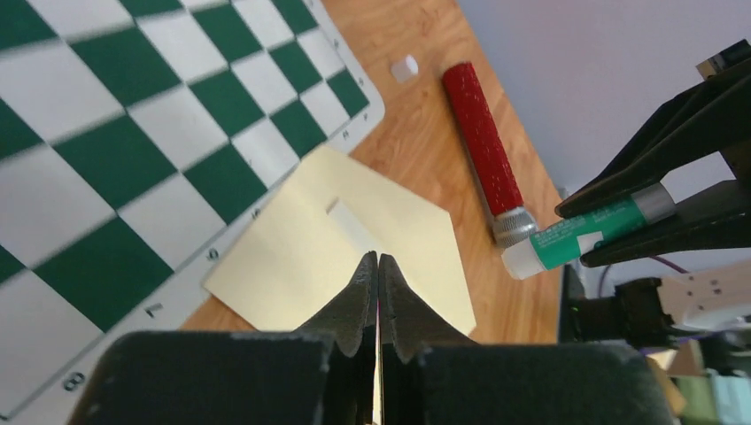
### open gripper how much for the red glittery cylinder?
My estimate is 3.8 centimetres.

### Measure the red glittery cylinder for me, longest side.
18.3 centimetres end to end.

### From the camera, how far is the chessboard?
20.4 centimetres, roughly.

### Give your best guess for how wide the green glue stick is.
1.6 centimetres or so.

